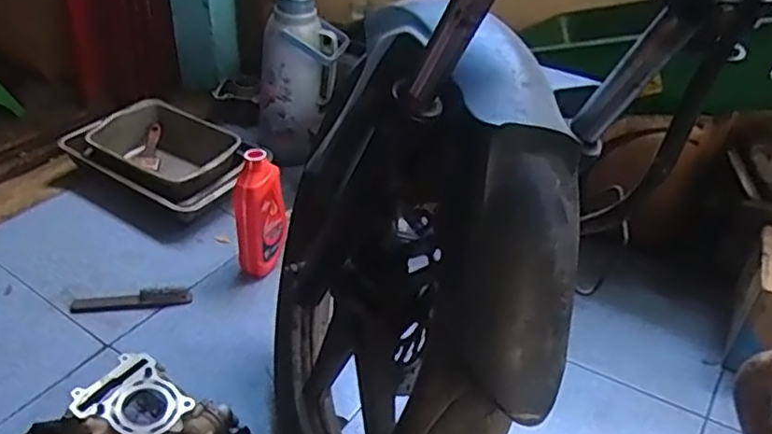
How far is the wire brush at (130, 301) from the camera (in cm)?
111.2
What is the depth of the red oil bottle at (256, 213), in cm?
113.0
